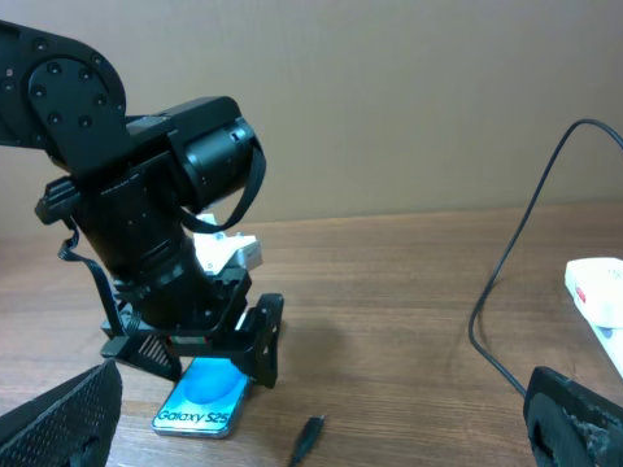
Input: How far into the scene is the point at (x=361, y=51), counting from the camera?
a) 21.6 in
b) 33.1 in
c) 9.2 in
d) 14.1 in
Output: a)
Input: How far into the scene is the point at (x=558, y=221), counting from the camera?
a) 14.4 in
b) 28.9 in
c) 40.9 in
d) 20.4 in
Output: d)
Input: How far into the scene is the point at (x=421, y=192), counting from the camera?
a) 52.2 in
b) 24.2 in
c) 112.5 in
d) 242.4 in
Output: b)
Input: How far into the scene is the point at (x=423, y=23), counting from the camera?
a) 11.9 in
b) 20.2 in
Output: b)
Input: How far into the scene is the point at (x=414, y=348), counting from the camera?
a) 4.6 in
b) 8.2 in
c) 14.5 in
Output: c)
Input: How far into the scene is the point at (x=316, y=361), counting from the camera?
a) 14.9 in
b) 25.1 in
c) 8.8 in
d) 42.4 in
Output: a)
